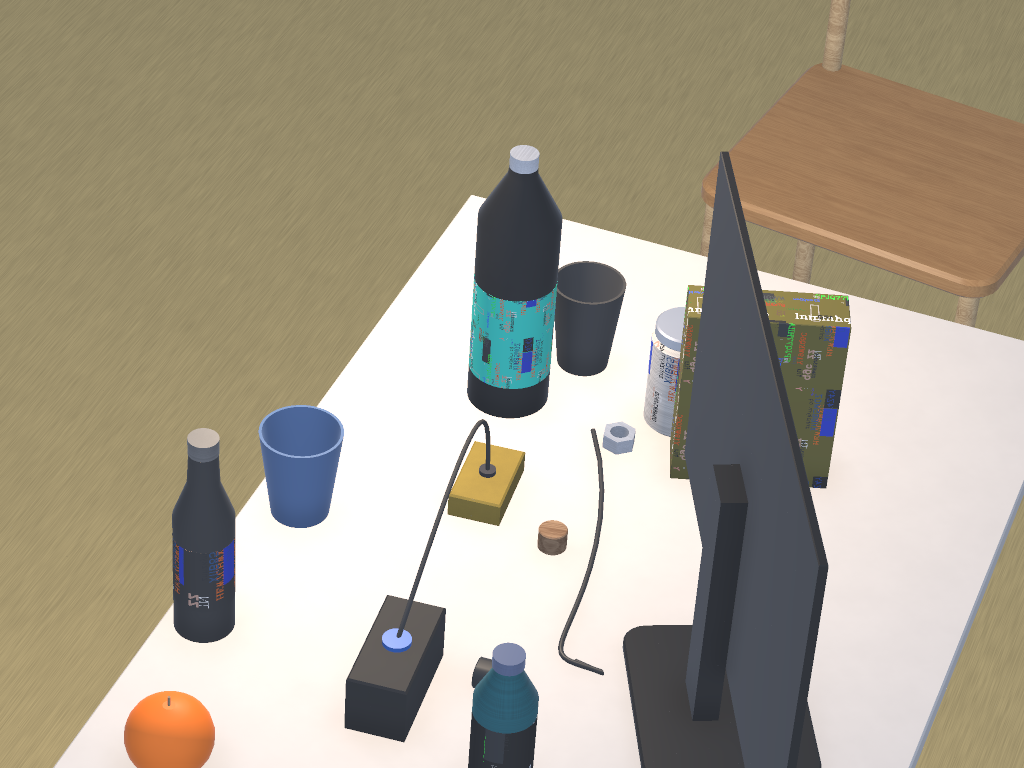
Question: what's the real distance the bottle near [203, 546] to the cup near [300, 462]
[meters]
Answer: About 0.19m

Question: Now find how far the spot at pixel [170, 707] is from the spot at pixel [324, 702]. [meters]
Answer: About 0.18m

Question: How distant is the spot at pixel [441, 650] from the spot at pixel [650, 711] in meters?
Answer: About 0.21m

